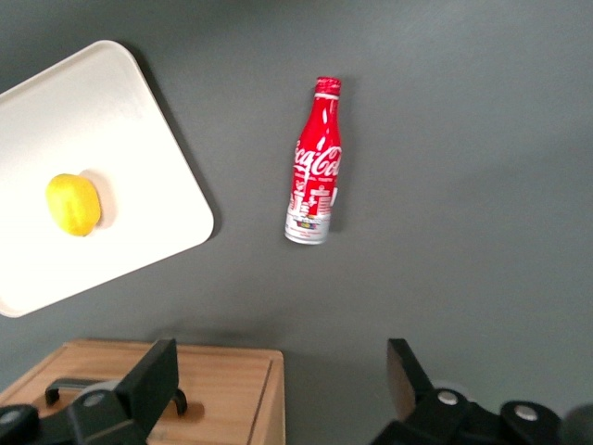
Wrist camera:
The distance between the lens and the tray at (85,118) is 445 mm.
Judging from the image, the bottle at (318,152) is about 183 mm long.
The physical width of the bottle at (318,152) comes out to 49 mm.
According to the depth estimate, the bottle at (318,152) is 379 mm from the camera.
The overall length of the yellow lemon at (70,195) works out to 80 mm.
